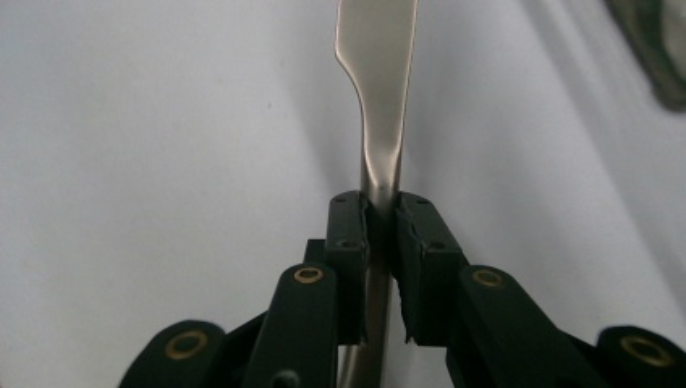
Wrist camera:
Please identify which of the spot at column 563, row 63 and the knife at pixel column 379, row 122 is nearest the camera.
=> the knife at pixel column 379, row 122
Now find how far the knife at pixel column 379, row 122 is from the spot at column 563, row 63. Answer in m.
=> 0.098 m
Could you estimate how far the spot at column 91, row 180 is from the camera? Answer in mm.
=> 130 mm
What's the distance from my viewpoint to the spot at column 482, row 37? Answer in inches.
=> 5.4 in
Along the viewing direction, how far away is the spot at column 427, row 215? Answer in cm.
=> 8.3 cm
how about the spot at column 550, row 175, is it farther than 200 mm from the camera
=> no
